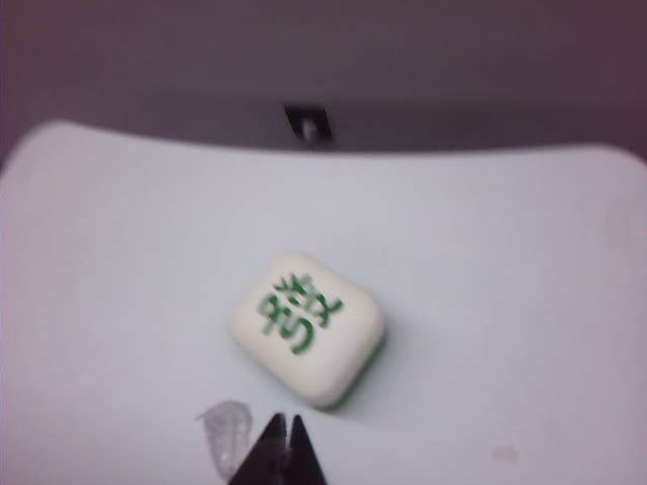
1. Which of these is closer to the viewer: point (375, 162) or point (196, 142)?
point (375, 162)
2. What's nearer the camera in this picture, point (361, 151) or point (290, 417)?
point (290, 417)
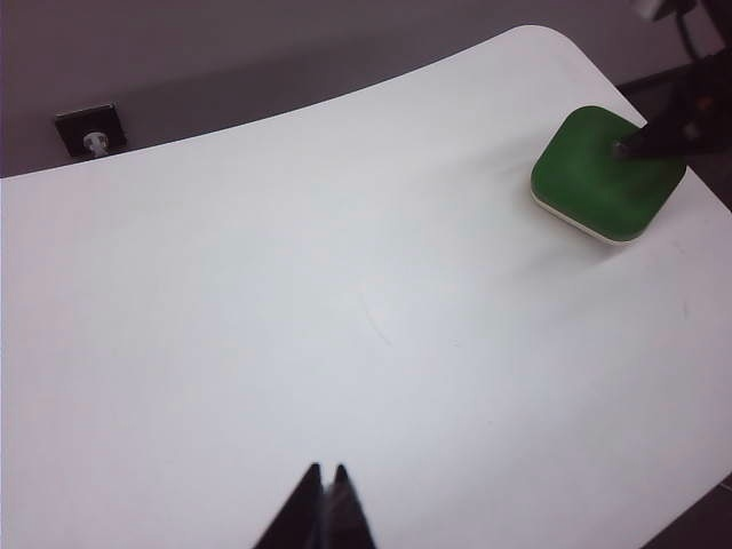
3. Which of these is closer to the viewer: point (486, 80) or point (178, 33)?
point (486, 80)
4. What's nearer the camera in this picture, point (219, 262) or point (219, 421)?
point (219, 421)
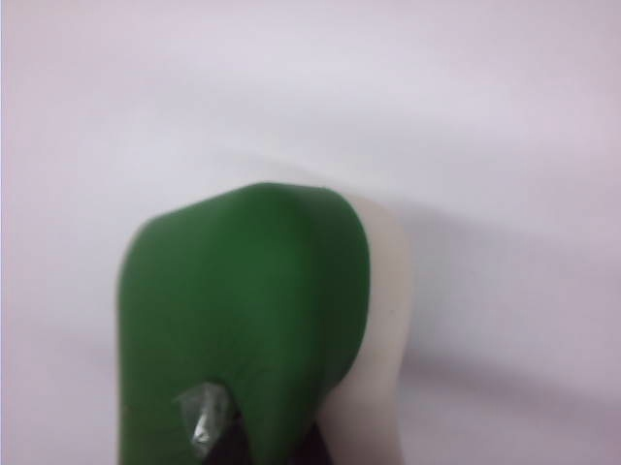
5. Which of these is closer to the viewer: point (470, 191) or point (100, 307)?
point (470, 191)
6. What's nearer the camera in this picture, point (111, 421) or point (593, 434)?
point (593, 434)
